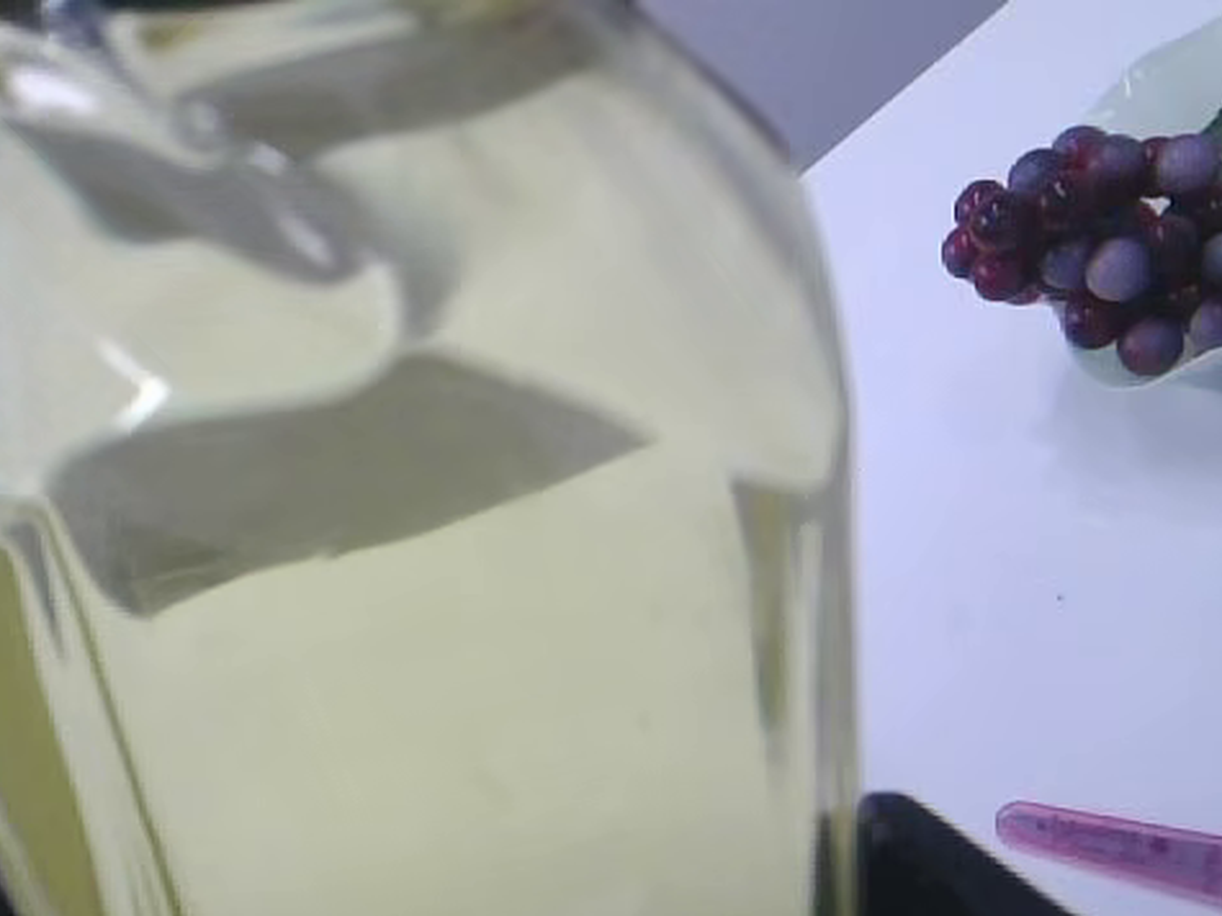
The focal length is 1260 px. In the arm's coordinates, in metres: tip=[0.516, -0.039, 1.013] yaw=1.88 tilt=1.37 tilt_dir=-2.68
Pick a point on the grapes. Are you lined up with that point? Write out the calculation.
Grapes: pixel (1115, 250)
Where the gripper would land if it went straight down: below the picture
Gap right in the picture ≈ 0.127 m
Gap up in the picture ≈ 0.269 m
Picture right, in the arm's axes = (cos(yaw), sin(yaw)) = (cos(1.88), sin(1.88)) = (-0.304, 0.953)
Picture up, in the arm's axes = (-sin(yaw), cos(yaw)) = (-0.953, -0.304)
Move = gap right × picture right + gap up × picture up = 0.127 × (-0.304, 0.953) + 0.269 × (-0.953, -0.304) = (-0.295, 0.039) m
Goal = tip + move = (0.516, -0.039) + (-0.295, 0.039) = (0.221, 0.000) m
Length of the move = √((-0.295)² + 0.039²) = 0.298 m
Lined up (within 0.02 m)? 0.298 ≥ 0.02, so no
